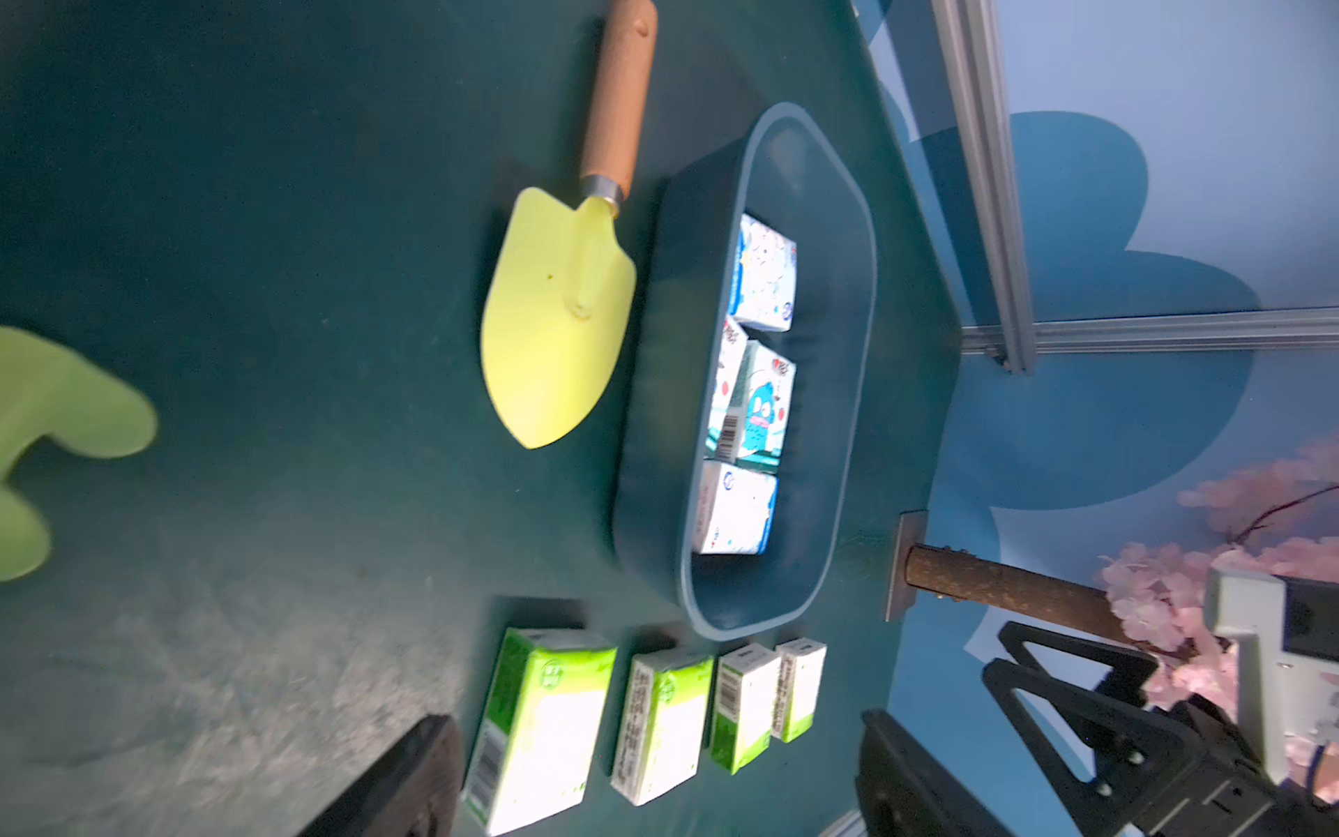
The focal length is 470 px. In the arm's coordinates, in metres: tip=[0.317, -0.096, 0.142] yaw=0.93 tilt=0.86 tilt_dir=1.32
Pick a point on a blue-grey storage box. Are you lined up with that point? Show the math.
Blue-grey storage box: pixel (651, 436)
Where the gripper would land if lowered vertically: (416, 544)
Gap right in the image ≈ 0.099 m
Gap up in the image ≈ 0.031 m
Image right, in the arm's axes = (cos(yaw), sin(yaw)) = (cos(0.93), sin(0.93)) = (0.598, 0.802)
Image up, in the arm's axes = (-sin(yaw), cos(yaw)) = (-0.802, 0.598)
Move = gap right × image right + gap up × image up = 0.099 × (0.598, 0.802) + 0.031 × (-0.802, 0.598) = (0.034, 0.098) m
New position = tip + move = (0.317, -0.096) + (0.034, 0.098) = (0.351, 0.002) m
Distance to move = √(0.034² + 0.098²) = 0.104 m
Lined up (within 0.02 m)? 0.104 ≥ 0.02, so no
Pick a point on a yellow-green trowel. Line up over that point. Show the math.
Yellow-green trowel: pixel (556, 312)
Where the gripper would land if lowered vertically: (416, 544)
Gap right in the image ≈ 0.062 m
Gap up in the image ≈ 0.085 m
Image right, in the arm's axes = (cos(yaw), sin(yaw)) = (cos(0.93), sin(0.93)) = (0.598, 0.802)
Image up, in the arm's axes = (-sin(yaw), cos(yaw)) = (-0.802, 0.598)
Move = gap right × image right + gap up × image up = 0.062 × (0.598, 0.802) + 0.085 × (-0.802, 0.598) = (-0.031, 0.101) m
New position = tip + move = (0.317, -0.096) + (-0.031, 0.101) = (0.286, 0.005) m
Distance to move = √((-0.031)² + 0.101²) = 0.106 m
Lined up to begin with (within 0.02 m)? 0.106 ≥ 0.02, so no
